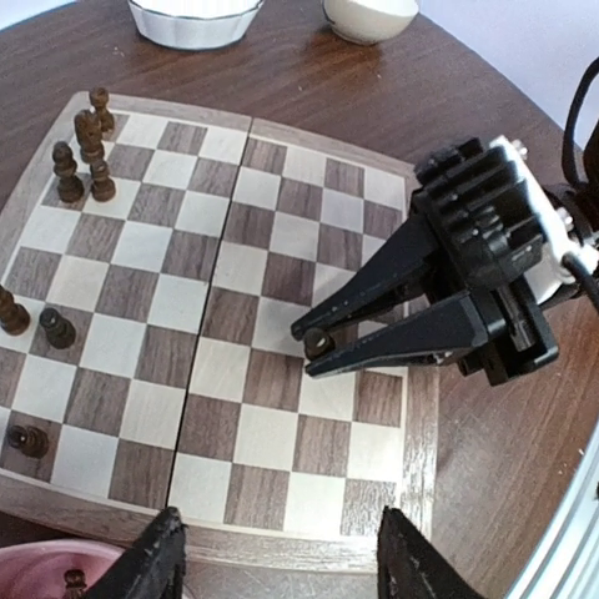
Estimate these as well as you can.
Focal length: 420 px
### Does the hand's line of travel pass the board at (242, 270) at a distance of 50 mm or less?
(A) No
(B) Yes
(B)

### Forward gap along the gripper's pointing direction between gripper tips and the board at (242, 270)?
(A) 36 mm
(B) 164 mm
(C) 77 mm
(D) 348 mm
(B)

